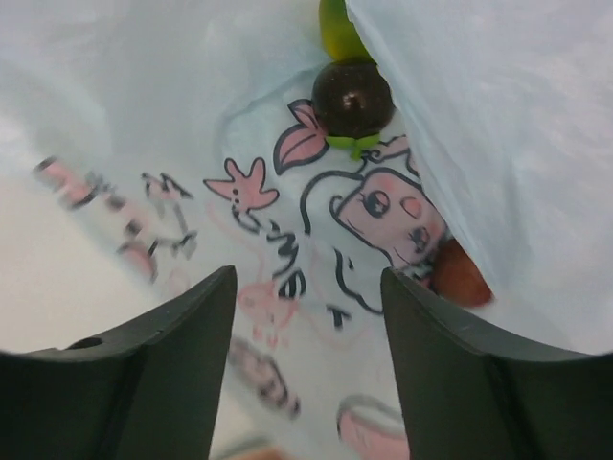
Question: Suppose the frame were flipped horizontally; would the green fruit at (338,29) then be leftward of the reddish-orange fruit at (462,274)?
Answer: no

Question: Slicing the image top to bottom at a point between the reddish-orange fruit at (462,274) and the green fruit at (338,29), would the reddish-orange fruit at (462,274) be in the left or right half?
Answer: right

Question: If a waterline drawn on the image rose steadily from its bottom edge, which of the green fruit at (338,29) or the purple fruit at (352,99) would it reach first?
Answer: the purple fruit

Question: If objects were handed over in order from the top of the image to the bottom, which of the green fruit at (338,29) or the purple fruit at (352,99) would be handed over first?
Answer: the green fruit

